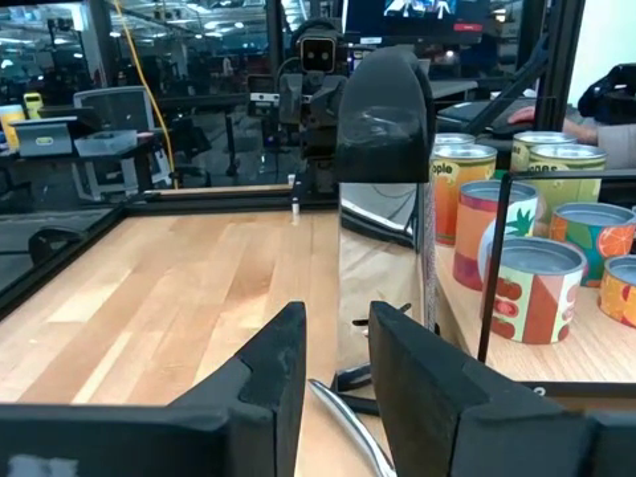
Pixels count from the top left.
The multicoloured label seen at (604, 243), relative to the gripper: left side or right side?
Right.

How far does the hand have to reach forward to get level with the multicoloured label seen at (604, 243) in inches?
~9.6 inches.

